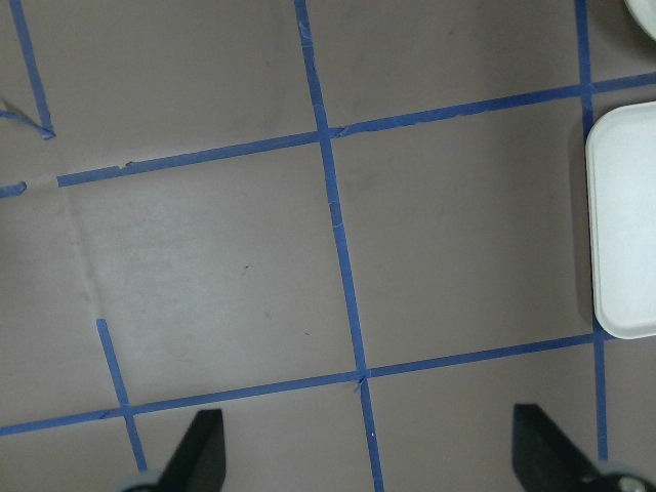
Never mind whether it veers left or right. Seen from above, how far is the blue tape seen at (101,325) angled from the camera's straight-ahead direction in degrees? 10
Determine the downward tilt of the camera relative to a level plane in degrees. 78
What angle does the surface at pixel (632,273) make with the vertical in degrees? 89
